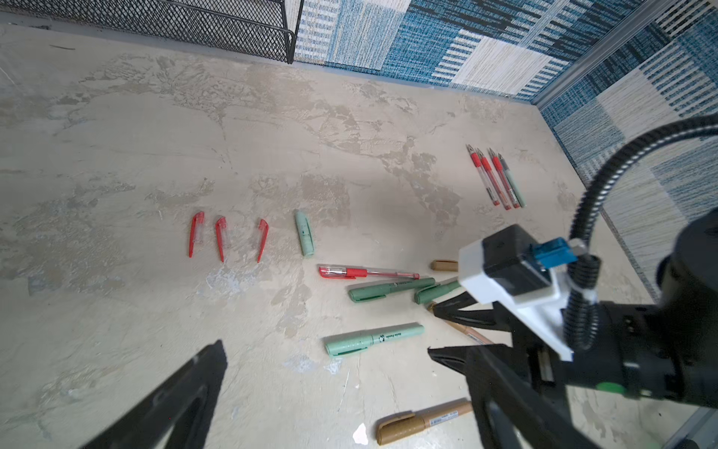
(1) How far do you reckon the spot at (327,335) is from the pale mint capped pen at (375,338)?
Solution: My estimate is 5.8 cm.
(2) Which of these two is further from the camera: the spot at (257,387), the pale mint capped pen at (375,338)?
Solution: The pale mint capped pen at (375,338) is more distant.
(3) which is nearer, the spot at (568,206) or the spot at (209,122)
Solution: The spot at (209,122), it seems.
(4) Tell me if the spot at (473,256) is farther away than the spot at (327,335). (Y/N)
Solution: N.
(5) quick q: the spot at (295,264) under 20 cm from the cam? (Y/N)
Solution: N.
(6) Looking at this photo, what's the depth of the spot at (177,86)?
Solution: 36.6 cm or so.
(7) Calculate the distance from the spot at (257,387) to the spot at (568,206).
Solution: My estimate is 72.7 cm.
